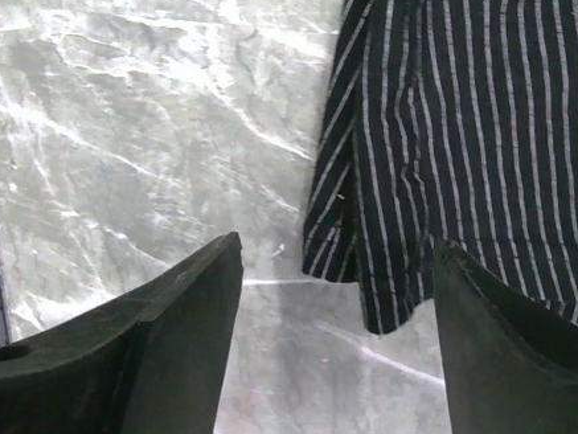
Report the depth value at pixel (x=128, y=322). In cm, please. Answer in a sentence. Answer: Pixel (x=128, y=322) appears at a camera distance of 9.3 centimeters.
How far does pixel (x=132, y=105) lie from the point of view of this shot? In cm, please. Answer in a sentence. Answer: The scene depth at pixel (x=132, y=105) is 17.0 centimeters.
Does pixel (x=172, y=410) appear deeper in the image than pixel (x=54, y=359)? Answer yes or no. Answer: Yes
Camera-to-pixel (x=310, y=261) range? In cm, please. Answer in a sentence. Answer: The range from the camera to pixel (x=310, y=261) is 18.1 centimeters.
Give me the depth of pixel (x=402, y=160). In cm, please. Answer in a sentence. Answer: The distance from the camera to pixel (x=402, y=160) is 16.5 centimeters.
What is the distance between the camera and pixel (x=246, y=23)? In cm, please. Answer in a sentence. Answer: The distance between the lens and pixel (x=246, y=23) is 15.7 centimeters.
